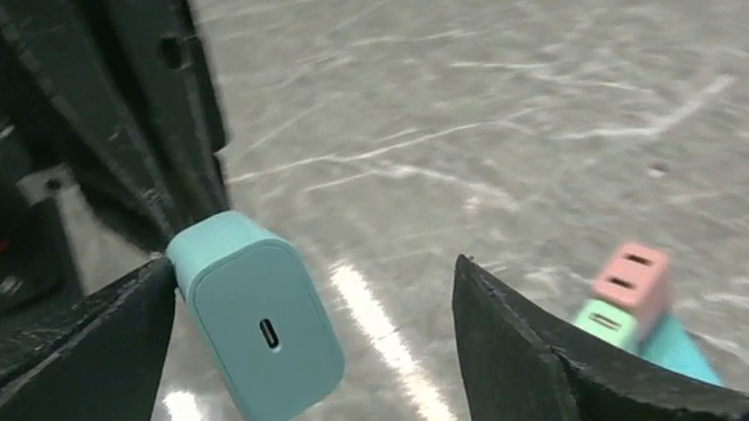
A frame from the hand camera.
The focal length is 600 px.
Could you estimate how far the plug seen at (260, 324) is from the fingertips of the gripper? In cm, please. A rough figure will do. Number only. 2
